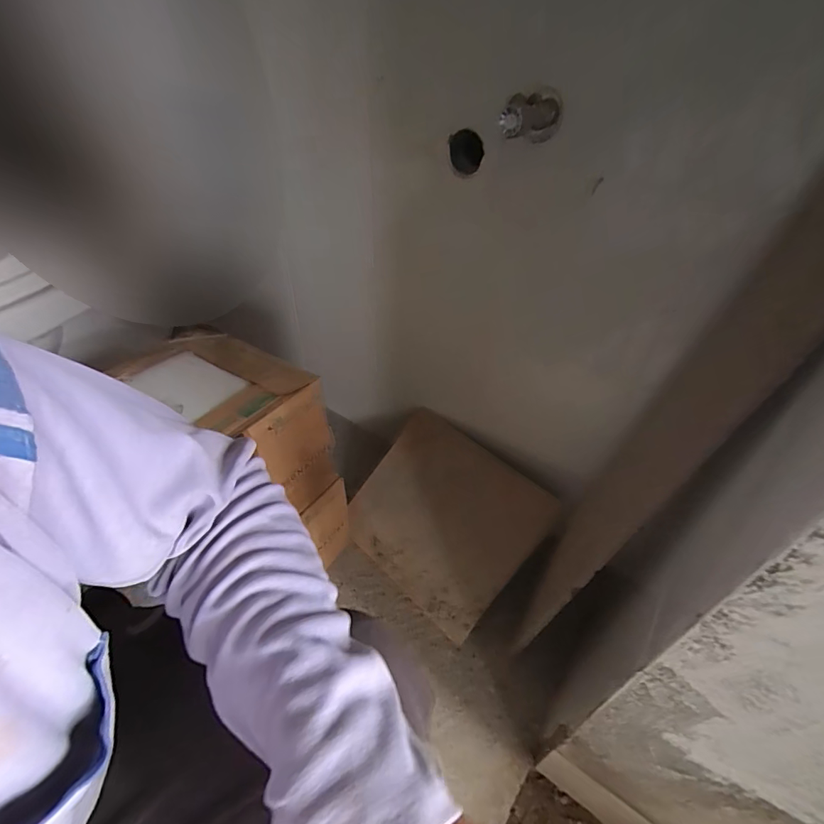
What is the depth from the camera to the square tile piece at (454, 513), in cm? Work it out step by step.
Edges: (371, 473), (514, 575)
True span across the line of sight ≈ 27.8 cm
Span in the image = √((514 − 371)² + (575 − 473)²) = 176 px
Focal length ≈ 430 px
Distance = focal length × true span / span in the image = 430 × 27.8 / 176 = 67.9 cm
